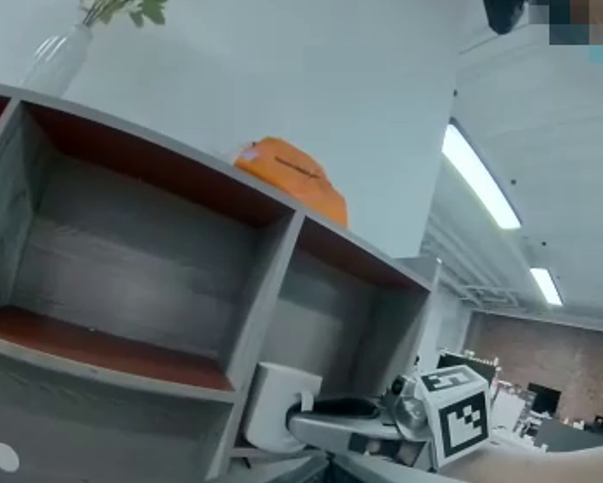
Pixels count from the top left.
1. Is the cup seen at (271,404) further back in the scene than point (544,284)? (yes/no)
No
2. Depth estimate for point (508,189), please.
218.1 cm
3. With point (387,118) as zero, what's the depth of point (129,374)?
-38.0 cm
